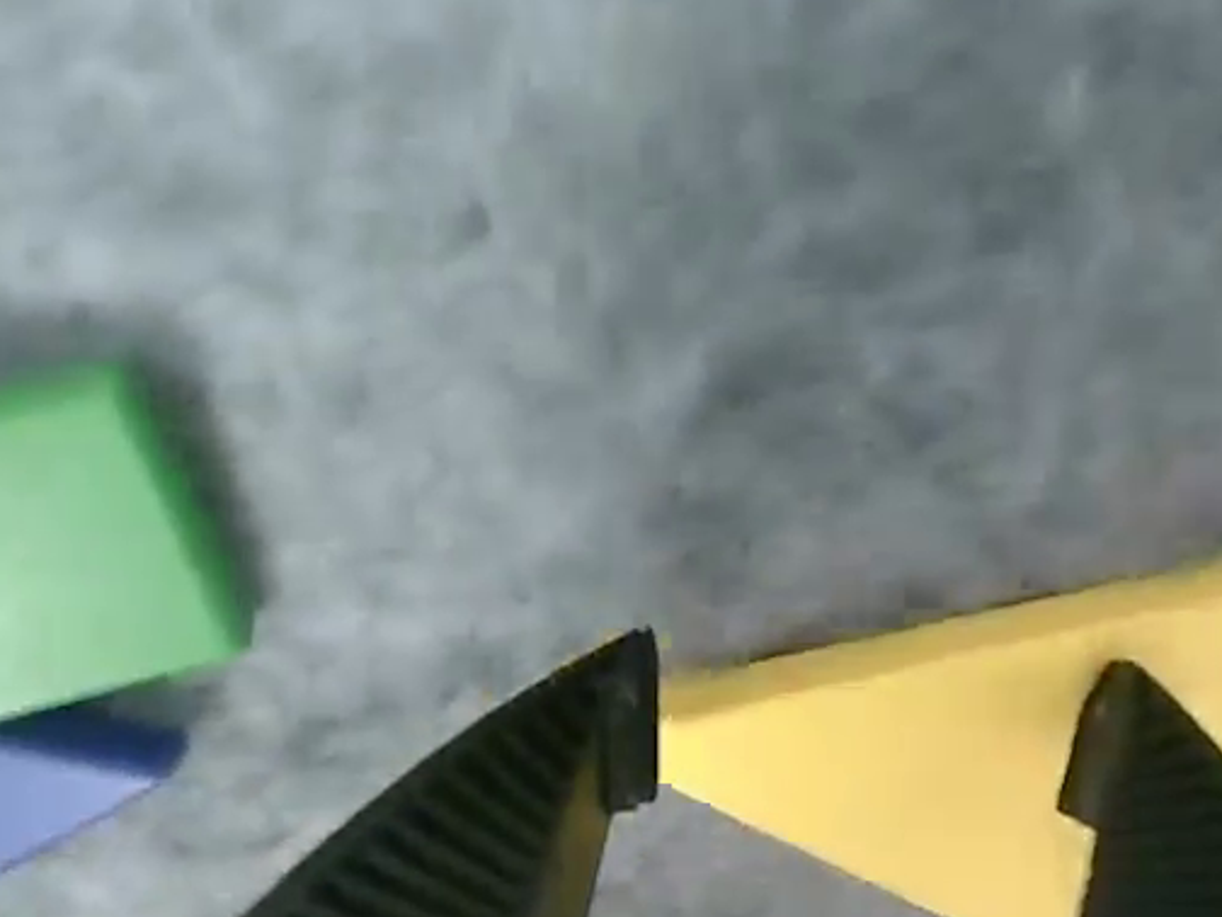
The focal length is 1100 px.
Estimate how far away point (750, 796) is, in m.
0.13
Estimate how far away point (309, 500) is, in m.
0.12
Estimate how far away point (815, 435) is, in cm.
11.5
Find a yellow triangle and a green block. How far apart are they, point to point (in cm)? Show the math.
Yellow triangle: at (900, 758), depth ≈ 12.6 cm
Green block: at (88, 578), depth ≈ 11.8 cm
Offset across the image ≈ 9.1 cm
Depth offset = 12.6 − 11.8 = 0.8 cm
Straight-line distance = √(offset across the image² + depth offset²) = √(9.1² + 0.8²) = 9.1 cm
